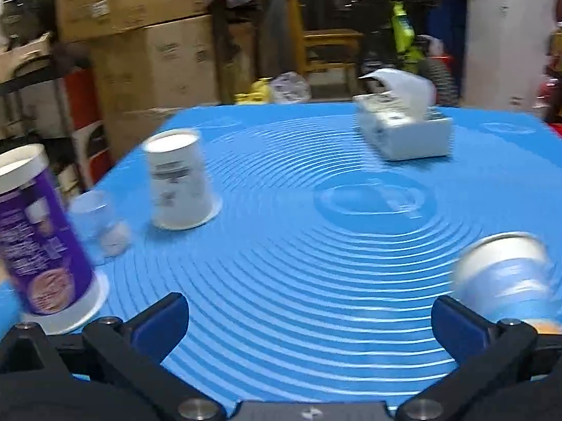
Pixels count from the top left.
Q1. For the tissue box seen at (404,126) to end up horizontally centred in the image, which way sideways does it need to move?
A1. left

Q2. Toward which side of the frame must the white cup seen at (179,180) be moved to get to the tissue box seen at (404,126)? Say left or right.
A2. right

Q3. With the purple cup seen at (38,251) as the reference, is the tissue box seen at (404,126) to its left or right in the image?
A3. right

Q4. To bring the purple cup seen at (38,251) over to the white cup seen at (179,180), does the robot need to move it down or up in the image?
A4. up

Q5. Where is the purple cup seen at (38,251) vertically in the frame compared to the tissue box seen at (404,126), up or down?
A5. down

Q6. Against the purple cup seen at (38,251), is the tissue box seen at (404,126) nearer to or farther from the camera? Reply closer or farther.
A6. farther

